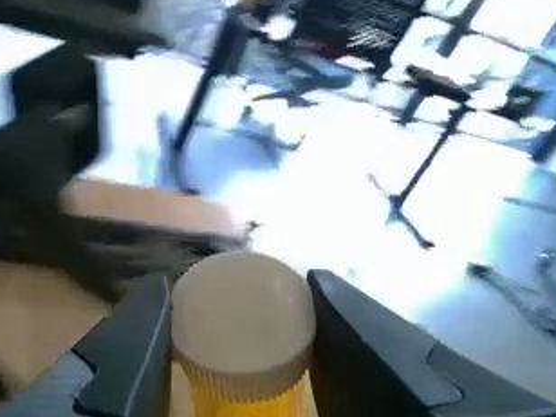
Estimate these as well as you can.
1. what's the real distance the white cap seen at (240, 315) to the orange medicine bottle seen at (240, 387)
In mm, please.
12
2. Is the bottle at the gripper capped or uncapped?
It is capped.
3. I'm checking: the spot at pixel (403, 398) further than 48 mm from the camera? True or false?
True.
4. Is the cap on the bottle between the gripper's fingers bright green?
No, the cap is a whitish, pale beige colour.
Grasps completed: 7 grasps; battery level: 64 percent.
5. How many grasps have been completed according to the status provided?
7 grasps.
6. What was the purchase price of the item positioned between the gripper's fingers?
Cannot be determined from the photo.
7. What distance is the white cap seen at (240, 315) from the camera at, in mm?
100
